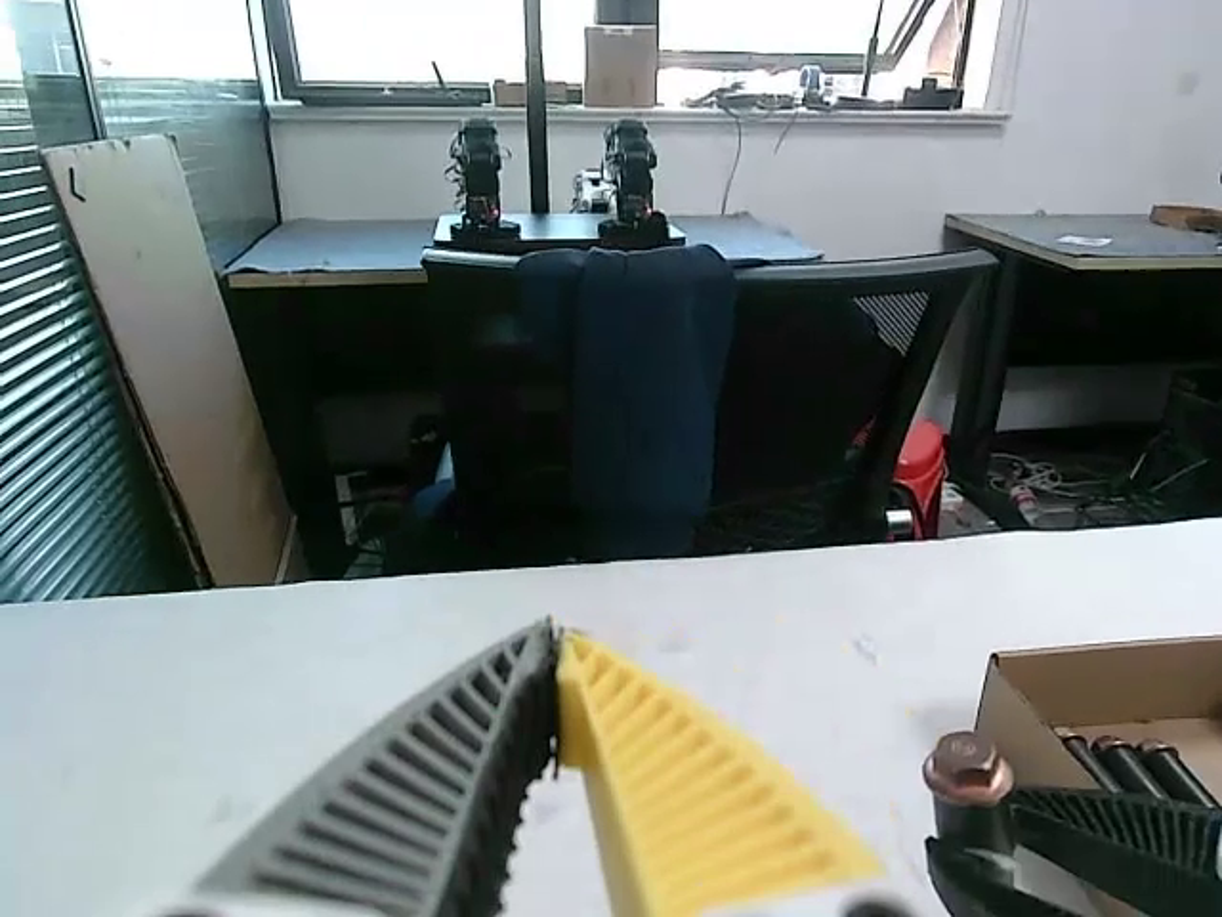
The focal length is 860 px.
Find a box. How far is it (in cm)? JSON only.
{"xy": [621, 52], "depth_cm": 204.6}
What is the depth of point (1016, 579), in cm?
58.0
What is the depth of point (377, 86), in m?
2.31
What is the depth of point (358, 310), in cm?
194.5
